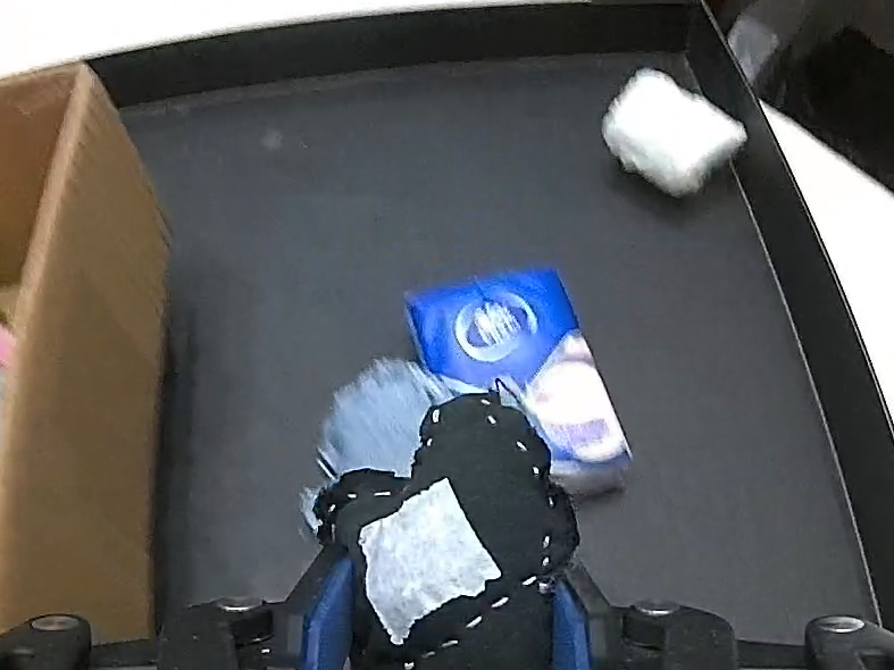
The blue tissue packet is where the black tray at (770, 343) has to end up. Which way does it move, left or right?
a: left b: right
Answer: a
If the fingers spread to 63 millimeters, is the white crumpled wad too wide for them?
a: Yes b: No
Answer: b
Picture-wise, does getting the white crumpled wad to the black tray at (770, 343) require moving it down or up?
a: down b: up
Answer: a
